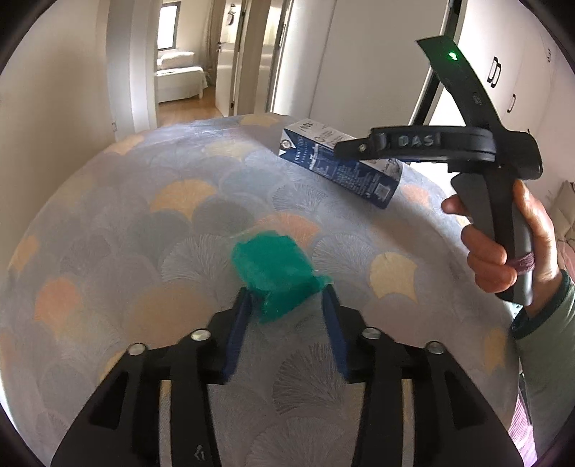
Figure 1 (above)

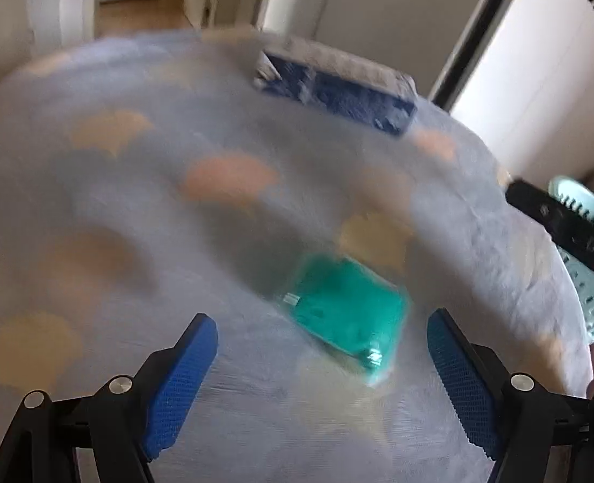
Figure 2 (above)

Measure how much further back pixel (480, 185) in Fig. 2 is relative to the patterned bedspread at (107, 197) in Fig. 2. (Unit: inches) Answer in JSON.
{"value_in": 3.9}
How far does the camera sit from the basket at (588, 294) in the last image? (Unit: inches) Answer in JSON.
{"value_in": 10.8}
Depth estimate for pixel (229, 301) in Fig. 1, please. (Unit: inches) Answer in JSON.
{"value_in": 4.8}
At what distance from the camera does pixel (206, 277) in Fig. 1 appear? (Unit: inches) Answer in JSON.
{"value_in": 5.1}
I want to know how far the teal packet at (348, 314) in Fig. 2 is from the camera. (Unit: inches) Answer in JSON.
{"value_in": 5.5}
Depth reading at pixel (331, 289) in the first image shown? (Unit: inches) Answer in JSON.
{"value_in": 4.4}
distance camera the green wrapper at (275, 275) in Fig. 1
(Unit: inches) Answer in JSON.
{"value_in": 4.6}
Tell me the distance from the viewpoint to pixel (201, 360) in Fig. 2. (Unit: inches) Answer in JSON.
{"value_in": 3.9}
